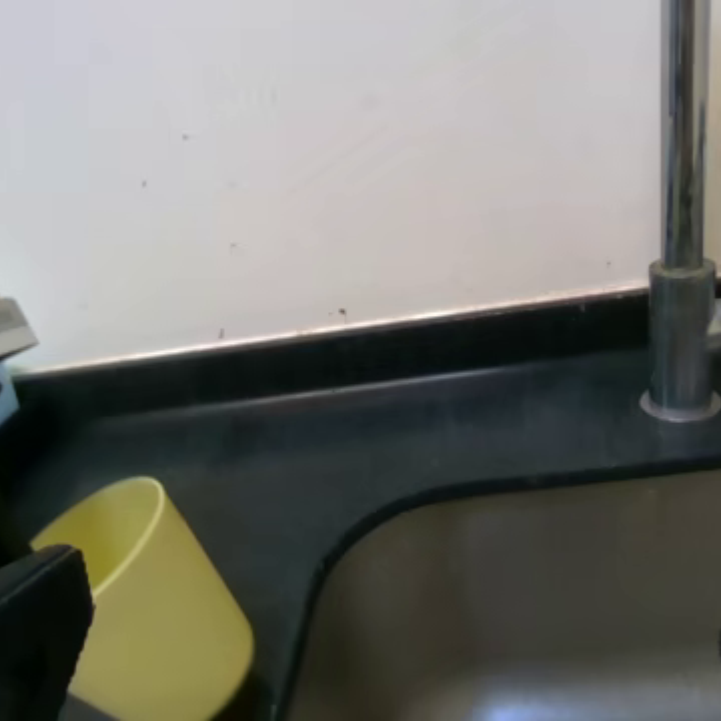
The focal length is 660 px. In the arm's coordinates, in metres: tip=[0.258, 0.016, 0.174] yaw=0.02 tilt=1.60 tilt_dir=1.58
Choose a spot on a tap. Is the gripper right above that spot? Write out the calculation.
Tap: pixel (683, 223)
Going straight down, the gripper lands: below the picture
Error right in the picture ~ 0.141 m
Error up in the picture ~ 0.283 m
Picture right, in the arm's axes = (cos(yaw), sin(yaw)) = (cos(0.02), sin(0.02)) = (1.000, 0.020)
Picture up, in the arm's axes = (-sin(yaw), cos(yaw)) = (-0.020, 1.000)
Move = error right * picture right + error up * picture up = 0.141 * (1.000, 0.020) + 0.283 * (-0.020, 1.000) = (0.135, 0.286) m
New position = tip + move = (0.258, 0.016) + (0.135, 0.286) = (0.393, 0.302) m
Distance to move = sqrt(0.135**2 + 0.286**2) = 0.316 m
Lined up (within 0.02 m)? 0.316 >= 0.02, so no
